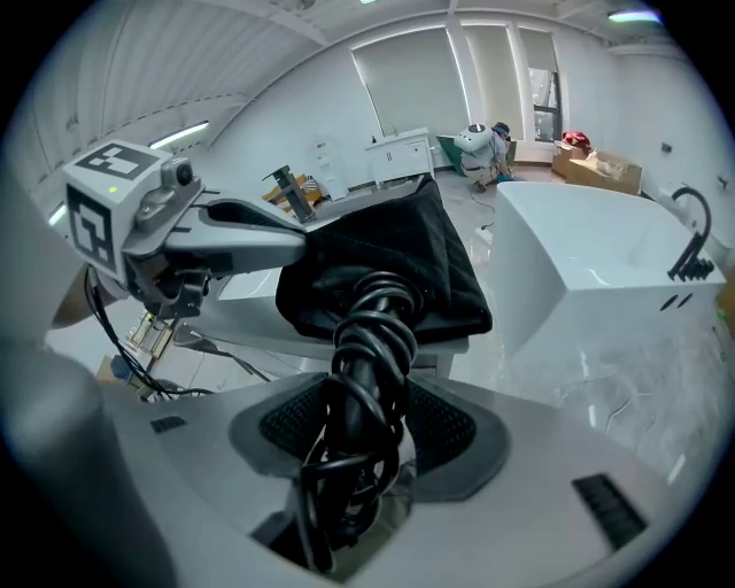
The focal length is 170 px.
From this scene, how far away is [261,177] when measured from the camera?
333.1 centimetres

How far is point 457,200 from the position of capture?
1.829 meters

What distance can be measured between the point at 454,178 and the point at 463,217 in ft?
4.461

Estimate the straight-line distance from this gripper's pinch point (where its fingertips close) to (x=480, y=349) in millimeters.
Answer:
979

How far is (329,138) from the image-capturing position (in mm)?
2630

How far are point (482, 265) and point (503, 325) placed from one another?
51.2 centimetres

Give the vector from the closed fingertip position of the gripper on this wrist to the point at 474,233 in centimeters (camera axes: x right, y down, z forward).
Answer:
(95.8, -54.9, 124.4)

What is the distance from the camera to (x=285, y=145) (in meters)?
2.757

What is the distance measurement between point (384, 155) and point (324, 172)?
126.1 cm

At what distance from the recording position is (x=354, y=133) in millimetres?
2529

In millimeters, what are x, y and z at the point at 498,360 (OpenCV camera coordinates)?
(688, 371, 739)

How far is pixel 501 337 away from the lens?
795 millimetres

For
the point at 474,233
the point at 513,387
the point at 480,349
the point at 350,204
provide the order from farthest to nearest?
1. the point at 474,233
2. the point at 480,349
3. the point at 513,387
4. the point at 350,204

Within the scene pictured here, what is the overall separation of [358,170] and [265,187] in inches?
94.11

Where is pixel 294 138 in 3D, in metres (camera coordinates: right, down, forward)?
(-1.471, -3.039, 2.648)

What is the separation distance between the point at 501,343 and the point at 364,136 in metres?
3.664

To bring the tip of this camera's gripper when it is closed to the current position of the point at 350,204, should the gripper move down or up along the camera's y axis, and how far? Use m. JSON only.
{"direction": "up", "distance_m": 0.321}

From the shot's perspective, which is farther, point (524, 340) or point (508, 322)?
point (508, 322)

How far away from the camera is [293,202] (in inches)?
19.53

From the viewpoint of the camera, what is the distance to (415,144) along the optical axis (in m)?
2.135

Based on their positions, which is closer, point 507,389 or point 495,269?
point 507,389

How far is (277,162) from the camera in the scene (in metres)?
3.053

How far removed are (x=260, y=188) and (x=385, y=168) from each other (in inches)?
126.86

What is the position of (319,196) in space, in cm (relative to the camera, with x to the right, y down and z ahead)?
(-108.1, -208.7, 354.3)

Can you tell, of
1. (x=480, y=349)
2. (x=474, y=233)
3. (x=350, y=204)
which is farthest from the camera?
(x=474, y=233)

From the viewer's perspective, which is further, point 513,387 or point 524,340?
point 513,387
